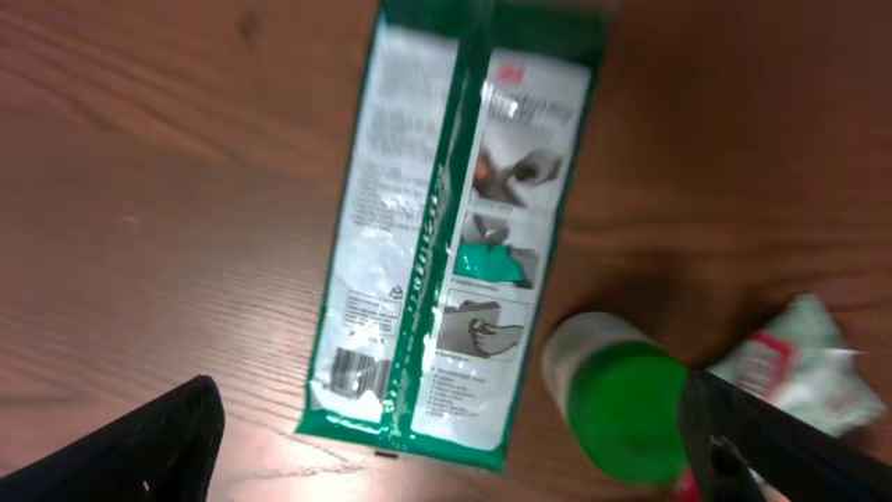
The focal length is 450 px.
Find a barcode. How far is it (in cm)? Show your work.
Pixel: (360, 374)
Edge pixels: (332, 369), (385, 383)
Span in the image = √((385 - 332)² + (383 - 369)²) = 55 px
Physical span ≈ 3.5 cm
Distance = focal length · physical span / span in the image = 450 · 3.5 / 55 = 28.6 cm
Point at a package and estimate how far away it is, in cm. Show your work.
Pixel: (481, 70)
Edge pixels: (344, 200), (553, 240)
Span in the image = √((553 - 344)² + (240 - 200)²) = 213 px
Physical span ≈ 13.0 cm
Distance = focal length · physical span / span in the image = 450 · 13.0 / 213 = 27.5 cm
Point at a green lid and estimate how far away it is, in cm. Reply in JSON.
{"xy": [627, 385], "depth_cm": 21.5}
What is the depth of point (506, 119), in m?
0.26
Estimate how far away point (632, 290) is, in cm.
29.4
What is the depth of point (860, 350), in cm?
29.8
